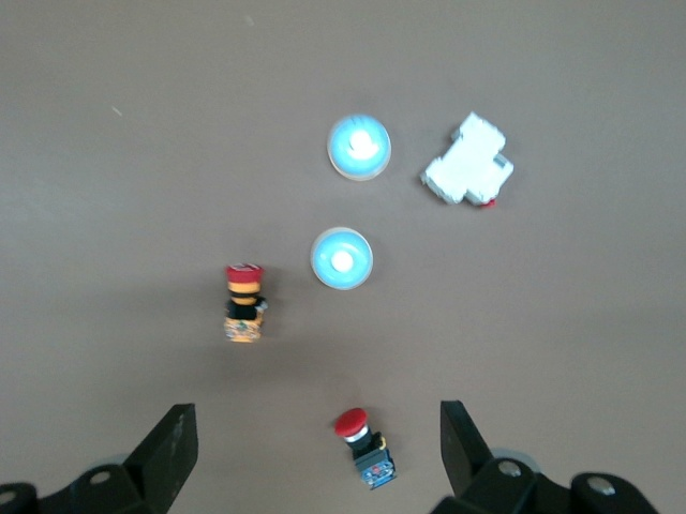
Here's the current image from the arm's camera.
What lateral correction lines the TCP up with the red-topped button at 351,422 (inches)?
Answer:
right 0.8 inches
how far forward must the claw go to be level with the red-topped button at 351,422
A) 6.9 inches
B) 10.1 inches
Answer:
B
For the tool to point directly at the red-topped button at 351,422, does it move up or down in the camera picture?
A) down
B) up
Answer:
A
